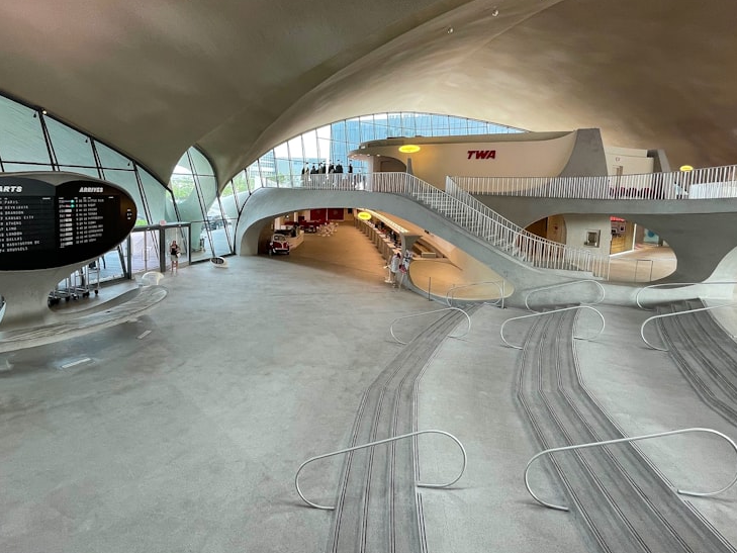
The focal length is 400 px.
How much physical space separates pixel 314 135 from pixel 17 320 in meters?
35.7

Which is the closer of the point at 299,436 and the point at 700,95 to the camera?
the point at 299,436

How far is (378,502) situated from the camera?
4.38m

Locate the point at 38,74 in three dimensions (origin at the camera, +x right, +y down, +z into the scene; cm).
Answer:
(-942, -577, 1023)

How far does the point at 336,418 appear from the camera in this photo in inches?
236

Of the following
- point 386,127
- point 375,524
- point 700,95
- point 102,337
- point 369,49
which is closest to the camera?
point 375,524

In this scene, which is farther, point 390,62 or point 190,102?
point 390,62

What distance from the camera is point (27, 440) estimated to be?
502cm

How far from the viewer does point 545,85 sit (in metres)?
22.1

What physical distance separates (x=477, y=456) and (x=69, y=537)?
419 cm

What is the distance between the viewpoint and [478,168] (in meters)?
18.1

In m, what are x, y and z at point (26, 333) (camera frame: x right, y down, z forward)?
(-6.37, 1.03, 7.16)

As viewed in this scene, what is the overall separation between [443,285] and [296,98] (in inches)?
369

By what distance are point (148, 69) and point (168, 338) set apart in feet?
25.8

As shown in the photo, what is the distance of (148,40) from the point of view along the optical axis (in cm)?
949

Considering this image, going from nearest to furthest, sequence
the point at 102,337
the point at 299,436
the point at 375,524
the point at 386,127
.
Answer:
the point at 375,524, the point at 299,436, the point at 102,337, the point at 386,127

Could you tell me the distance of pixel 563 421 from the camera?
19.0ft

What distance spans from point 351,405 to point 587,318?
22.3 ft

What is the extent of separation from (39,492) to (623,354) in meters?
9.15

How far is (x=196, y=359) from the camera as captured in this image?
7708 mm

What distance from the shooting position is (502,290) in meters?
13.3

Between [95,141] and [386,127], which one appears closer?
[95,141]

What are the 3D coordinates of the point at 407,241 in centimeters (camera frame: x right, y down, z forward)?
(151, -152, 1624)
